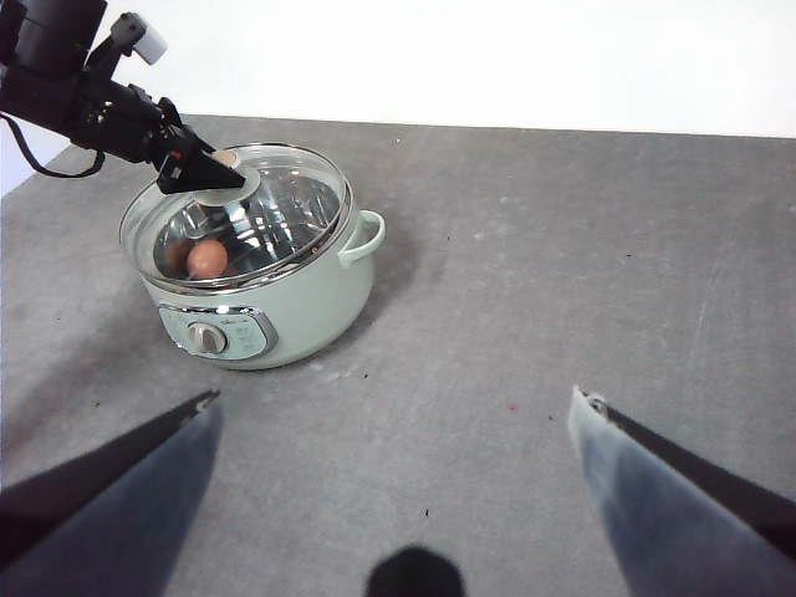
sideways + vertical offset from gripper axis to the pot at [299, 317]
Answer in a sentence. It's 10.7 cm to the left and 14.9 cm down in the gripper's frame.
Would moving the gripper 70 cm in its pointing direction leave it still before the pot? No.
